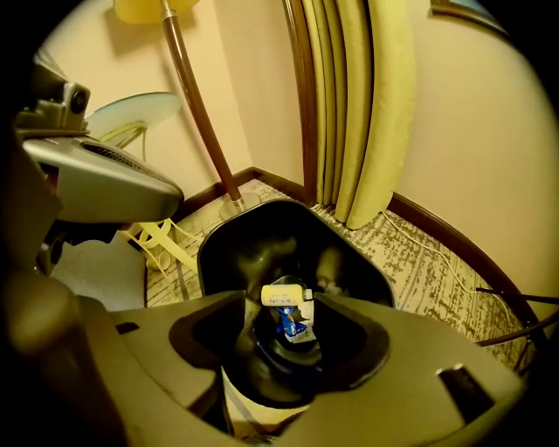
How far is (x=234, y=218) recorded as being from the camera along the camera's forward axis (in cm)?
24.2

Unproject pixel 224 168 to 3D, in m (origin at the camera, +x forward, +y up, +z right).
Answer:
(0.606, 0.285, -0.276)

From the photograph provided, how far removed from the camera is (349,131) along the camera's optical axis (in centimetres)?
32.5

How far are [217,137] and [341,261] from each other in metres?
0.974

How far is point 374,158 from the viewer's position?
309mm

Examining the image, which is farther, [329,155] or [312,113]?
[329,155]

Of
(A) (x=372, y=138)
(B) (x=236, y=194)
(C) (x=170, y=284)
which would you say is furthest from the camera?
(B) (x=236, y=194)

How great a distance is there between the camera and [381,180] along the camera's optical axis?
368 millimetres

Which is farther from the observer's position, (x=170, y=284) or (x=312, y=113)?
(x=170, y=284)

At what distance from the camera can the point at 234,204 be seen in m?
0.750

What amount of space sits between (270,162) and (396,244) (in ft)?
2.637

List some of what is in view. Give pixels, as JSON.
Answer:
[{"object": "small pale bottle", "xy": [286, 296]}, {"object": "blue wrapper", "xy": [292, 324]}]

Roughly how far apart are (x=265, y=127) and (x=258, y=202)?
43.3 cm

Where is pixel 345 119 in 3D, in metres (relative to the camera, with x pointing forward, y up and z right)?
(0.358, 0.372, 0.230)

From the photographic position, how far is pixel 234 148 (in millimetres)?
843

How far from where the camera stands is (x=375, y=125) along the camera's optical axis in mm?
251

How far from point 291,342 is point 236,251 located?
298mm

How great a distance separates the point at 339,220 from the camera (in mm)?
579
